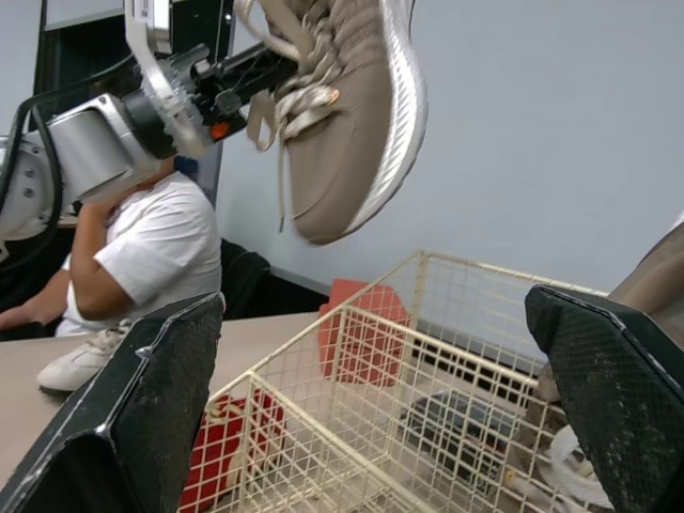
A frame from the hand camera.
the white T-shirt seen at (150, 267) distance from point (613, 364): 89.9 centimeters
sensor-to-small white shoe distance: 45.3 centimeters
